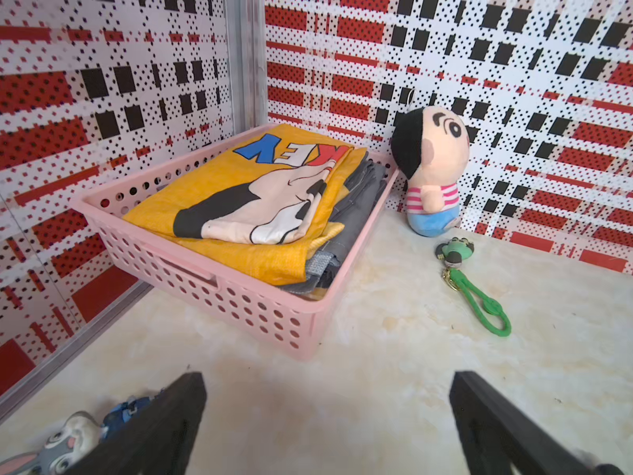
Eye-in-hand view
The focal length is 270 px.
the rabbit keychain at (x=62, y=448) z distance from camera (cm): 15.2
fingertip approach offset of the pink basket at (x=231, y=304) (cm): 12.0
wrist image vertical delta from the gripper's centerline to the rabbit keychain at (x=62, y=448) (cm): down by 8.3
lateral gap from the fingertips to the rabbit keychain at (x=62, y=448) (cm): left by 15.1
L/R of the pink basket at (x=231, y=304) w.r.t. gripper: left
